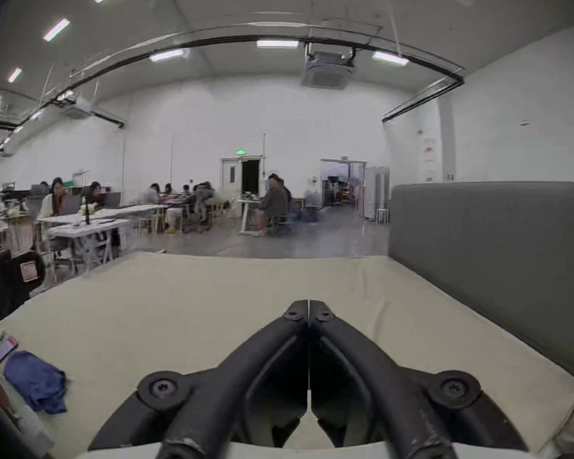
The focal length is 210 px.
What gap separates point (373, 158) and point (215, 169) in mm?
5784

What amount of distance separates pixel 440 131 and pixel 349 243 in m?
5.868

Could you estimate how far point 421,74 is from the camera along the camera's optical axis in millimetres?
4990

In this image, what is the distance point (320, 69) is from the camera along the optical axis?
3171mm

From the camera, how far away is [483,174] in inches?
179.45

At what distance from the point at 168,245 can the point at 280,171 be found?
466.1 centimetres

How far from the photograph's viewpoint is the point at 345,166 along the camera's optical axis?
735.6 cm

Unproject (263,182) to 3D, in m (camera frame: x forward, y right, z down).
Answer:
(7.098, -0.811, -1.593)

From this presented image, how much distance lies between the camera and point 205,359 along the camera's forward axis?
1.647ft

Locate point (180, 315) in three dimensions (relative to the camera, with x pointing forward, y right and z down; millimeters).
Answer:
(713, -415, 335)

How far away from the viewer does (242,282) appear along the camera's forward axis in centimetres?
105.1

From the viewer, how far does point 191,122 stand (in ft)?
21.577

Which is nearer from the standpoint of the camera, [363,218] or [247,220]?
[247,220]

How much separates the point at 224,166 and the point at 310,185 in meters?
3.109

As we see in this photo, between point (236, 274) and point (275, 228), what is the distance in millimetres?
3897

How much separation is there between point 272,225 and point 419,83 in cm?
765.5

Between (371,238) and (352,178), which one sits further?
(352,178)

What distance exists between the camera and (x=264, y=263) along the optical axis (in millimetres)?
1350

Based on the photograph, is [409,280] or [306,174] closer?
[409,280]

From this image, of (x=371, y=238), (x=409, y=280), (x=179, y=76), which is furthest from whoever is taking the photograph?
(x=179, y=76)

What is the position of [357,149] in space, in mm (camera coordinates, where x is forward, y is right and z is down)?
(6988, 2552, -2905)

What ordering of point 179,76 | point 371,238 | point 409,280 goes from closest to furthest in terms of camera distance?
point 409,280, point 371,238, point 179,76

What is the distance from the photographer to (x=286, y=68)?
5.918 m
